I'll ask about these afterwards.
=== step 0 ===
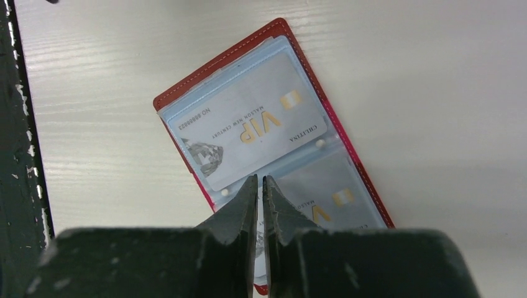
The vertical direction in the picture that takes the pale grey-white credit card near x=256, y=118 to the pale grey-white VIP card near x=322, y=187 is down.
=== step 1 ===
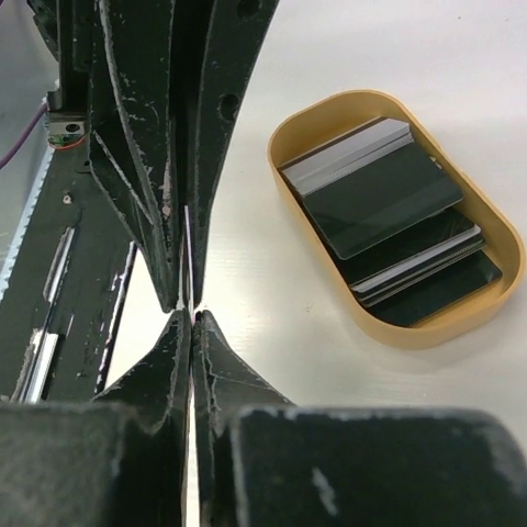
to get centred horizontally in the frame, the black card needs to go left.
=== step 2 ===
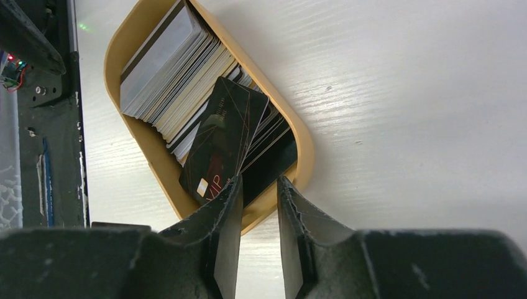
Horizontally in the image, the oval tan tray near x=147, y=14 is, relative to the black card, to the left.
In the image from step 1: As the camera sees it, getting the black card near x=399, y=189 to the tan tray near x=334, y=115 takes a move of 2.7 cm to the left, 6.4 cm up and 5.3 cm forward.
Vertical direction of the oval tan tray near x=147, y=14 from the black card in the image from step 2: up
